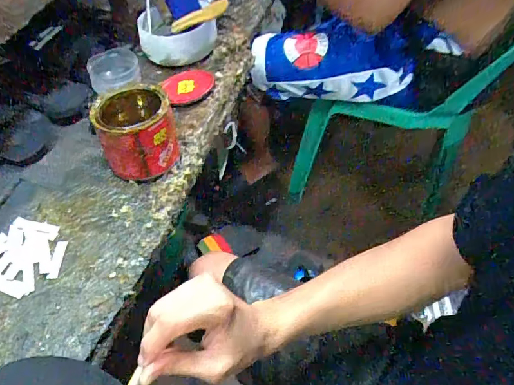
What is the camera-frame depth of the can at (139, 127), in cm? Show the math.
Edges: (121, 89), (156, 178)
Actual span across the line of sight ≈ 13.5 cm
Span in the image = √((156 − 121)² + (178 − 89)²) = 96 px
Focal length ≈ 380 px
Distance = focal length × actual span ÷ span in the image = 380 × 13.5 ÷ 96 = 53.4 cm
